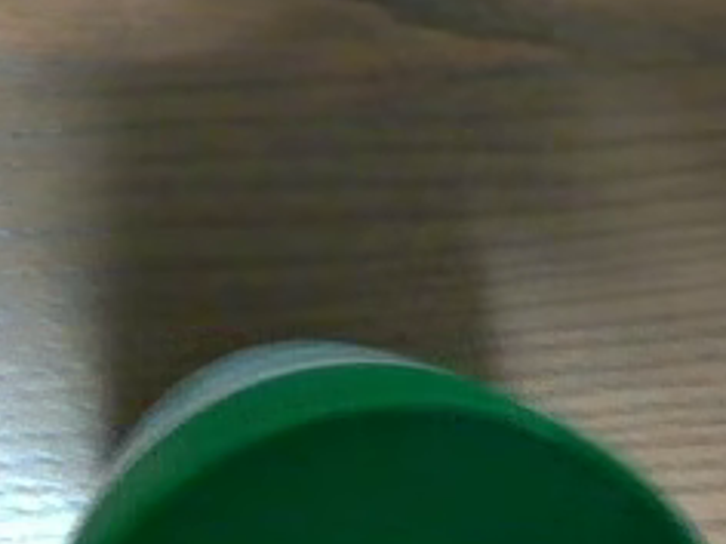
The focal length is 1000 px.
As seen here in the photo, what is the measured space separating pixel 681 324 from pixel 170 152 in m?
0.093

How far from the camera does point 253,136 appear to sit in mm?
166

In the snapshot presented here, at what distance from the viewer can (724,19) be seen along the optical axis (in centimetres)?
18.0

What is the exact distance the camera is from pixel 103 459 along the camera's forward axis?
0.160m

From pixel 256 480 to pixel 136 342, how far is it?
0.287 ft

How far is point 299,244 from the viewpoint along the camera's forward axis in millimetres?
166

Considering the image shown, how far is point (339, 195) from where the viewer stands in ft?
0.550

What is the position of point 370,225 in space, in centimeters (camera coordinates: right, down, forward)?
(0.1, -0.8, 16.8)

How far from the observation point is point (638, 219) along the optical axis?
0.176 meters

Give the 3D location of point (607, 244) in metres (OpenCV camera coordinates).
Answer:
(0.043, -0.005, 0.175)

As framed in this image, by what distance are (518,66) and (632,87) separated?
2.1 cm

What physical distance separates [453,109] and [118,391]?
0.240 ft

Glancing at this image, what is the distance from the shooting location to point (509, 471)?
81mm

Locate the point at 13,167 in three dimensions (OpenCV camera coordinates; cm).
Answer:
(-5.6, -1.7, 16.0)

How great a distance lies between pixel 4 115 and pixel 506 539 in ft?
0.377

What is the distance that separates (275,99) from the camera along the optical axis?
6.56 inches

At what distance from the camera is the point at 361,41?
0.169 m

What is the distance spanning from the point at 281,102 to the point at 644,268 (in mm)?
69
